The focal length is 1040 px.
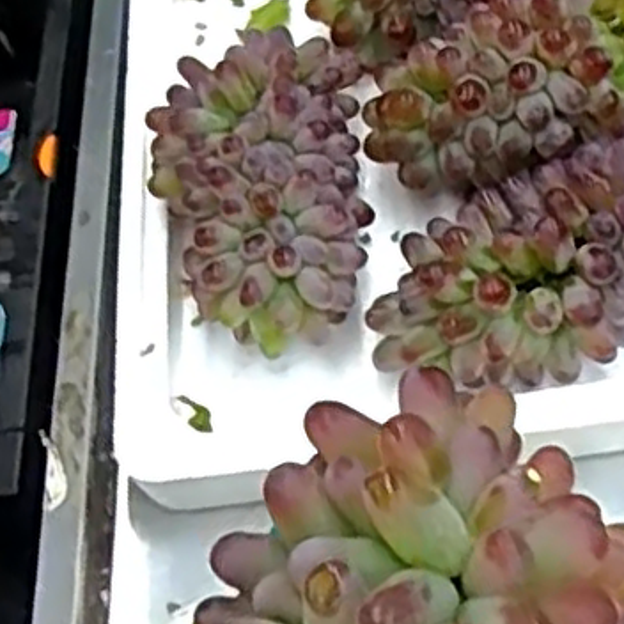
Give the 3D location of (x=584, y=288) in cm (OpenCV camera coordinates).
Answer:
(12.1, -1.0, 45.7)

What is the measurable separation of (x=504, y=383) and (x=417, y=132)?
0.428ft

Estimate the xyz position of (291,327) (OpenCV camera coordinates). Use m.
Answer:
(-0.009, 0.006, 0.484)

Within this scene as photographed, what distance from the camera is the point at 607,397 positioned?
0.478 meters

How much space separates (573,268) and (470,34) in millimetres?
136

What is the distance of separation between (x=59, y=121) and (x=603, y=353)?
0.350 meters

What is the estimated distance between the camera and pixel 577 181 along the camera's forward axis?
464 millimetres

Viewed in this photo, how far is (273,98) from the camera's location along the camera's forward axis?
0.505 m

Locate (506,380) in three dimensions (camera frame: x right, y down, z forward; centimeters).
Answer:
(9.0, 3.1, 48.6)

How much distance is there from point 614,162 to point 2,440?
320 millimetres

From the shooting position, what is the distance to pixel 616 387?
19.07 inches

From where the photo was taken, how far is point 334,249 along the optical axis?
488 millimetres

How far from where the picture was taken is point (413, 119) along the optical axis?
1.668 feet

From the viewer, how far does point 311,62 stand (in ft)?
1.706

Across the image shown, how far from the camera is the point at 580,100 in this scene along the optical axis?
0.497 metres

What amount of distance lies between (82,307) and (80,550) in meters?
0.121

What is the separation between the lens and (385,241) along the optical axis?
572mm

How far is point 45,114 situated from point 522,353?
332 mm
